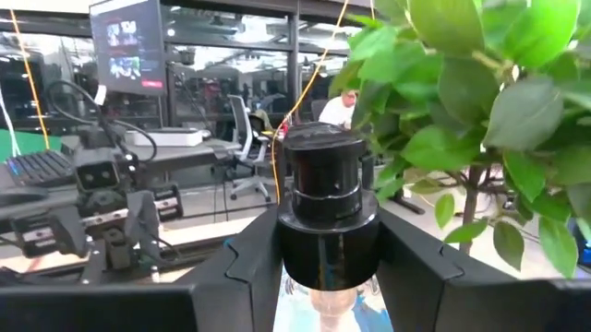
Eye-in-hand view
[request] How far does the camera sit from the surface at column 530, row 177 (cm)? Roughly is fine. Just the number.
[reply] 14
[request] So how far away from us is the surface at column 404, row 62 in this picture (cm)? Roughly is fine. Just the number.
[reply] 17
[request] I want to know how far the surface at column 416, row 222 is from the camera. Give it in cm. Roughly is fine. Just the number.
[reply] 284
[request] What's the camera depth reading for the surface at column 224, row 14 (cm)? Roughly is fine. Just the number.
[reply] 326
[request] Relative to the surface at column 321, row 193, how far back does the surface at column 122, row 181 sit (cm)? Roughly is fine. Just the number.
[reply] 32
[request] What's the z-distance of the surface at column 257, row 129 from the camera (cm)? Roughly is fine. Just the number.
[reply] 314
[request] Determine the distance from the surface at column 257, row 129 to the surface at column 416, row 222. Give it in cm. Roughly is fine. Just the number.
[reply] 184
